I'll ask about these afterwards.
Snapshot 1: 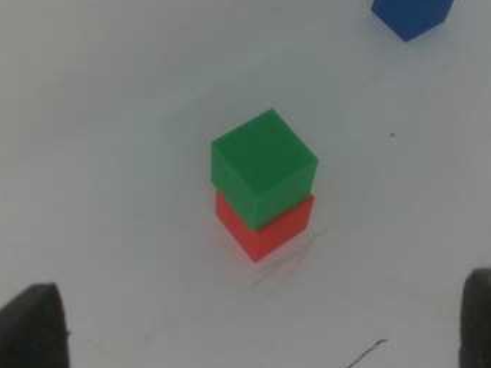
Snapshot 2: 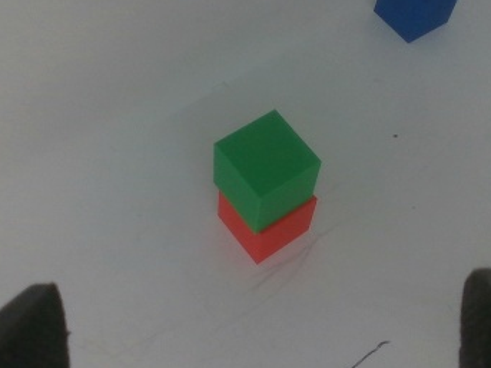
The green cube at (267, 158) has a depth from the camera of 408 millimeters.
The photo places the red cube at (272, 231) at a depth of 447 millimeters.
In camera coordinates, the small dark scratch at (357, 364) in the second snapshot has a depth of 452 millimeters.
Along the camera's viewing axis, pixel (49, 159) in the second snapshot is 541 millimeters out.
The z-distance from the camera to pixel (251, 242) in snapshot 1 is 462 millimeters.
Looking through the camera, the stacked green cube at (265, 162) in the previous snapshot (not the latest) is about 405 millimeters away.
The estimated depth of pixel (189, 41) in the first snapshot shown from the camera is 632 millimeters.
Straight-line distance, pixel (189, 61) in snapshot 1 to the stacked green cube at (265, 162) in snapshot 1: 246 millimeters.
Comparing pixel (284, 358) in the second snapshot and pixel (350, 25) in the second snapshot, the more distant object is pixel (350, 25) in the second snapshot.
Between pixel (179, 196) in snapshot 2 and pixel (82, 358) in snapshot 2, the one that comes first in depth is pixel (82, 358) in snapshot 2.
